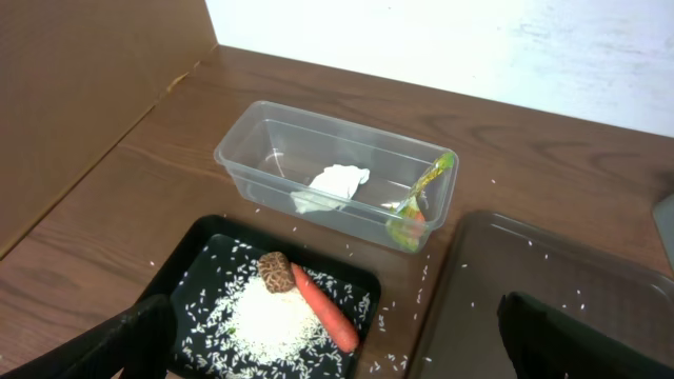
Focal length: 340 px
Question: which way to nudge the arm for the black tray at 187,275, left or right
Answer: Left, that's it.

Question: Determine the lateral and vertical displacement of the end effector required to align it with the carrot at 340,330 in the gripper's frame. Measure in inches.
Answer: It's 0.1 in to the right and 9.7 in down.

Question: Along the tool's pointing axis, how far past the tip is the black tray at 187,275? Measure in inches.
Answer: Something like 11.4 in.

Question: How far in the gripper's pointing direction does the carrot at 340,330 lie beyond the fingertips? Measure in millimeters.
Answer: I'd say 212 mm.

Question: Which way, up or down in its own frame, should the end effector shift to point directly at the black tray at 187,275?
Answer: The gripper should go down.

